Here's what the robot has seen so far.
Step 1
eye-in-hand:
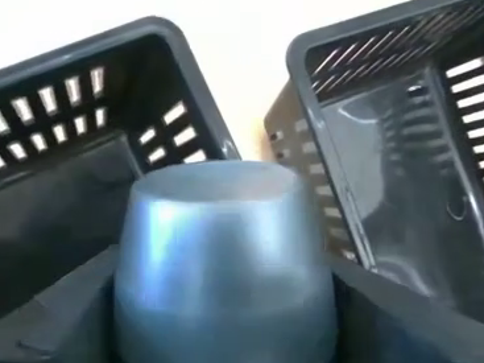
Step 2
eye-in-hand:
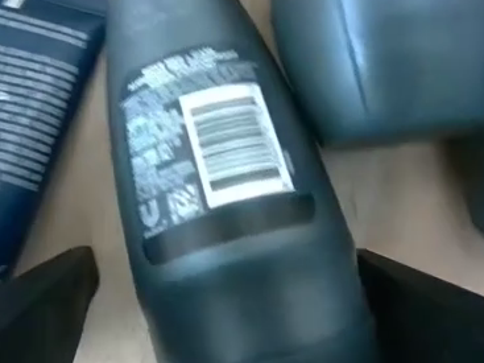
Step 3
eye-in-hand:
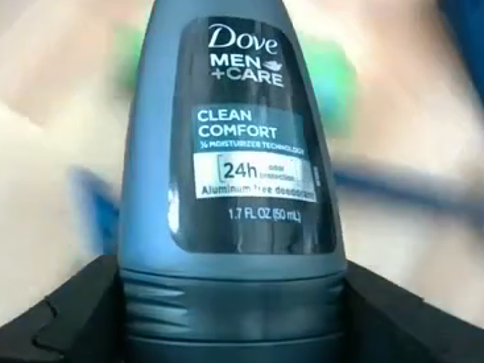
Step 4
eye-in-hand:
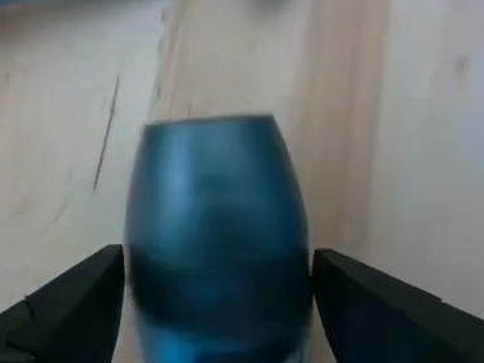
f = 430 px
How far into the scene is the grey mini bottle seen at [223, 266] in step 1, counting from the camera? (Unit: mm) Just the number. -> 73
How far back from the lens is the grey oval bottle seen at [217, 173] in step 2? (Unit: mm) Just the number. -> 78
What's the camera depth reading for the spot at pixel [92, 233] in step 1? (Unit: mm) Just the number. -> 182
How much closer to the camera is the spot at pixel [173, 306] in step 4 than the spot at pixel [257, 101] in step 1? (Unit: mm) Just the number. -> 141
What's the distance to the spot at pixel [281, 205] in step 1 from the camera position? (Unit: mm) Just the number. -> 79
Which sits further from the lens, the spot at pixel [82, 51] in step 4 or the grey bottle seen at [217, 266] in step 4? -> spot at pixel [82, 51] in step 4
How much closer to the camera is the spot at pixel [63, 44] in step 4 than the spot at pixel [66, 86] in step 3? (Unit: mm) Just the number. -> 56
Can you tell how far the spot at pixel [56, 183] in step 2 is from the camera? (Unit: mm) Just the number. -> 104
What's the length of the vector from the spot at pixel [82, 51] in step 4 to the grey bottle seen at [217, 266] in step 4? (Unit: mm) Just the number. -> 89
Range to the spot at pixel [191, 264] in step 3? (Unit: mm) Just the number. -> 76
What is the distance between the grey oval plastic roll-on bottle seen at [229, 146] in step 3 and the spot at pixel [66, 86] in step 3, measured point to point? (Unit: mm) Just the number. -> 137
